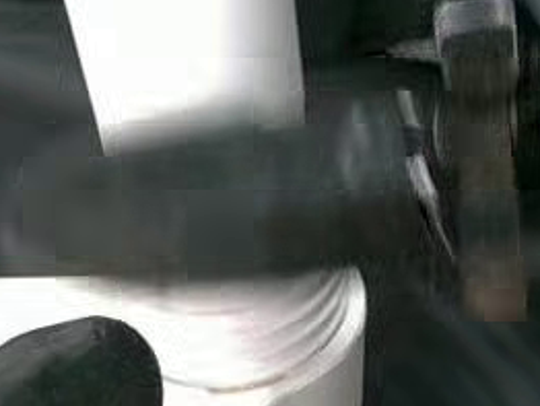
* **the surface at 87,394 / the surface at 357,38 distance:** 3 inches
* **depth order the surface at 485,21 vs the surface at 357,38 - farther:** the surface at 357,38
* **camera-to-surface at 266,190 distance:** 5 inches
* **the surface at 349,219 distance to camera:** 5 inches
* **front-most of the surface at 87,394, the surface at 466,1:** the surface at 87,394
